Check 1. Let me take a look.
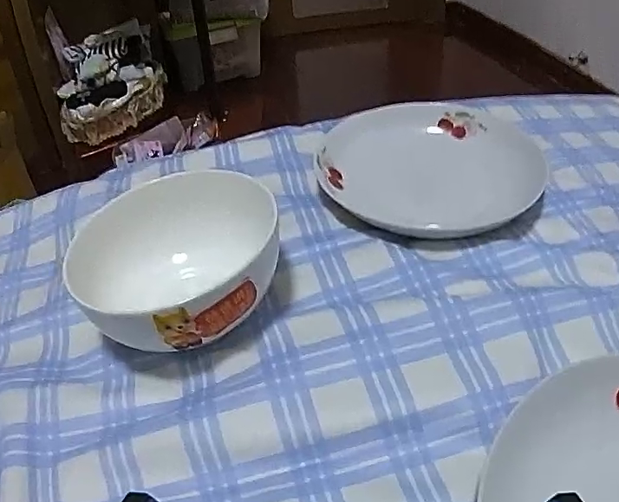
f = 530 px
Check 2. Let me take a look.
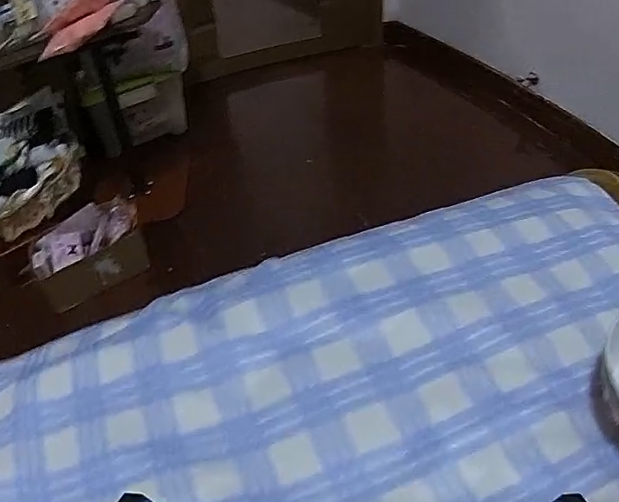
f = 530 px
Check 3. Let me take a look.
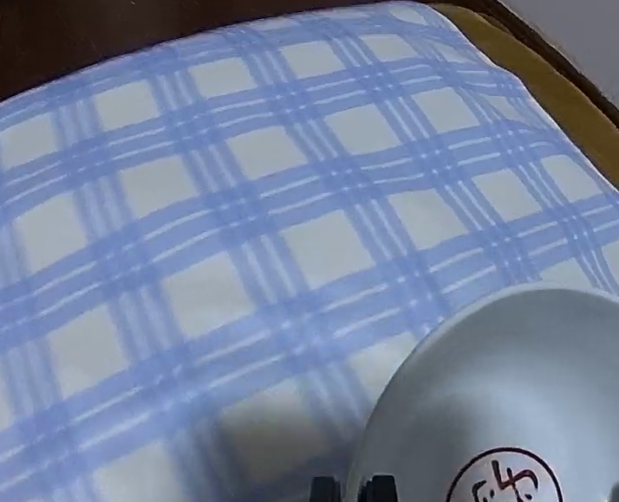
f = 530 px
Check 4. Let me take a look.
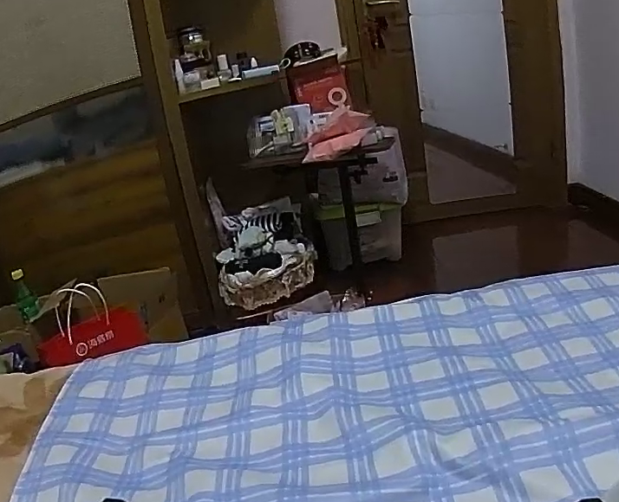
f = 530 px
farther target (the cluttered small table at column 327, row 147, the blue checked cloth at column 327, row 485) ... the cluttered small table
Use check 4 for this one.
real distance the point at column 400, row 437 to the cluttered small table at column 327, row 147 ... 99cm
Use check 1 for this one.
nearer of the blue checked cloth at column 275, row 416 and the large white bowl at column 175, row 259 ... the blue checked cloth
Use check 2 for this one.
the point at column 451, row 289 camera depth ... 39cm
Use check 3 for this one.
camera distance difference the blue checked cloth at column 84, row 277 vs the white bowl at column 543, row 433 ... 6cm
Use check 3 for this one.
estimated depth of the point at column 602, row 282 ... 23cm
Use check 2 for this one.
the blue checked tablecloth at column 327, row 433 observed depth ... 31cm
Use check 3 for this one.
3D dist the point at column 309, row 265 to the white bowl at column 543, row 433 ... 11cm
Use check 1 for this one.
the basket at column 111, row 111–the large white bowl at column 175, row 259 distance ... 98cm
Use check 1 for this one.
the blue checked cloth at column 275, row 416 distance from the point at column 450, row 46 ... 199cm
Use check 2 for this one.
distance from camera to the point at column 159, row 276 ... 110cm
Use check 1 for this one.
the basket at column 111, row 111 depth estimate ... 120cm
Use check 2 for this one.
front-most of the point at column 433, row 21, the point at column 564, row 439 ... the point at column 564, row 439
